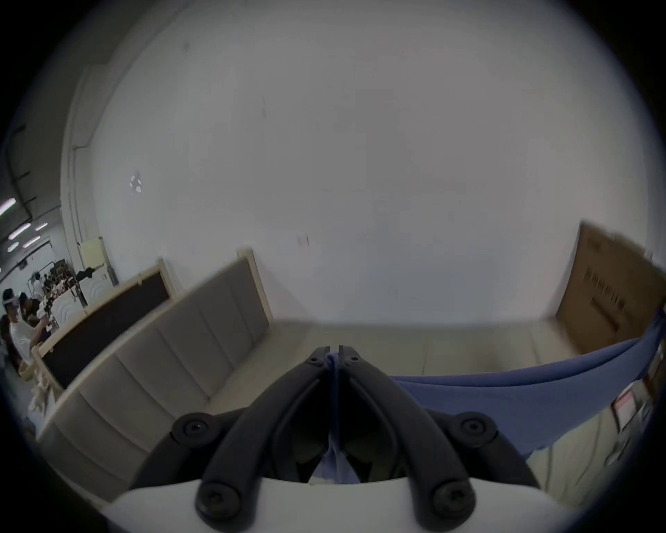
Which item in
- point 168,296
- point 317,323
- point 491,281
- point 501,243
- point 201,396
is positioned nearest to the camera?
point 201,396

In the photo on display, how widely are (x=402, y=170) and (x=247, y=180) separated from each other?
57.7cm

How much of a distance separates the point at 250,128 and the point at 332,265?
0.639 metres

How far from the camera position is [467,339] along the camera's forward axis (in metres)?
0.614

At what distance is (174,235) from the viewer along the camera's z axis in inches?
37.46

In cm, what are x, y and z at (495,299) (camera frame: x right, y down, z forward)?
(65.1, 13.0, 61.4)

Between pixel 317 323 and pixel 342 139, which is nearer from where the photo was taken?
pixel 342 139

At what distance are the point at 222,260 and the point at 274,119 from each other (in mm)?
697

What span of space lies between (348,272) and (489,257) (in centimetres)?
53.5

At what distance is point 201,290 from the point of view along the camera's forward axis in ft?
1.827

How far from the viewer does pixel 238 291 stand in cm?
72.0

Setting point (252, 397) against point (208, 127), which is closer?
point (252, 397)

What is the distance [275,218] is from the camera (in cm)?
73.0

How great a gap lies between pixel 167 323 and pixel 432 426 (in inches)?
25.00

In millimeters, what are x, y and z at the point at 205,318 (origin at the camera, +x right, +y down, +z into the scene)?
(-423, 167, 552)

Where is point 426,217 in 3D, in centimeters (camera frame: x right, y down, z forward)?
(30.1, -16.3, 58.4)

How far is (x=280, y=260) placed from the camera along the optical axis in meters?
0.802

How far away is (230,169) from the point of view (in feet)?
2.265

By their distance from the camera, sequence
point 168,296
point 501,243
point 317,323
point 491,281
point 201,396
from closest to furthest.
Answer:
point 201,396 → point 501,243 → point 491,281 → point 317,323 → point 168,296

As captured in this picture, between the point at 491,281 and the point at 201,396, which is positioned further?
the point at 491,281

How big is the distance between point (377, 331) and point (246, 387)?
1.777ft

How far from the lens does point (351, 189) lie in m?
0.614

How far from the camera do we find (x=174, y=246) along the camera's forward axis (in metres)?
0.990
